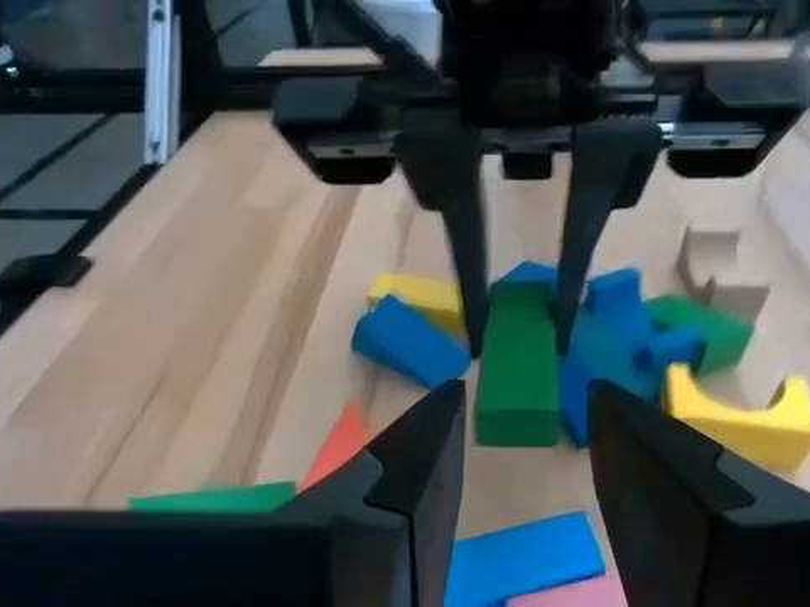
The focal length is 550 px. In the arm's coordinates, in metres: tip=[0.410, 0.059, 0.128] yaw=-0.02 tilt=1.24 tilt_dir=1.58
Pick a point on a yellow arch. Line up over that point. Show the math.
Yellow arch: at (741, 413)
Going straight down, the gripper lands: below the image
Gap right in the image ≈ 0.093 m
Gap up in the image ≈ 0.079 m
Image right, in the arm's axes = (cos(yaw), sin(yaw)) = (cos(-0.02), sin(-0.02)) = (1.000, -0.020)
Image up, in the arm's axes = (-sin(yaw), cos(yaw)) = (0.020, 1.000)
Move = gap right × image right + gap up × image up = 0.093 × (1.000, -0.020) + 0.079 × (0.020, 1.000) = (0.095, 0.077) m
Goal = tip + move = (0.410, 0.059) + (0.095, 0.077) = (0.505, 0.136) m
Length of the move = √(0.095² + 0.077²) = 0.122 m
Lined up before the move (within 0.02 m)? 0.122 ≥ 0.02, so no
